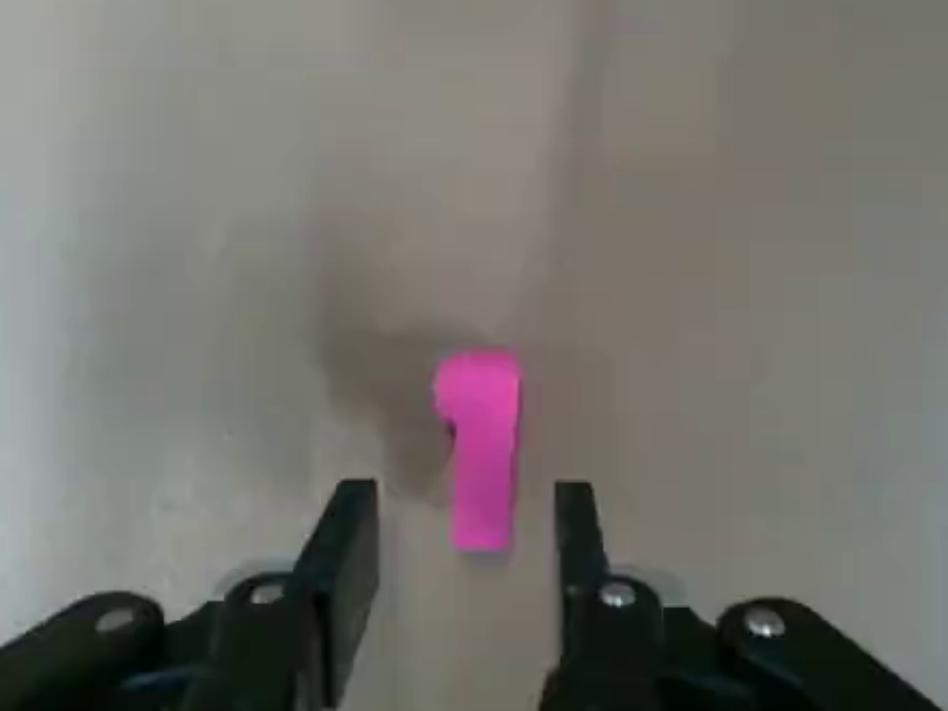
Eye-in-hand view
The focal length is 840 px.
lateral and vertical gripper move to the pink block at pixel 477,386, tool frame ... right 0.1 centimetres / up 2.4 centimetres
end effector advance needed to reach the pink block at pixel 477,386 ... 0.7 centimetres
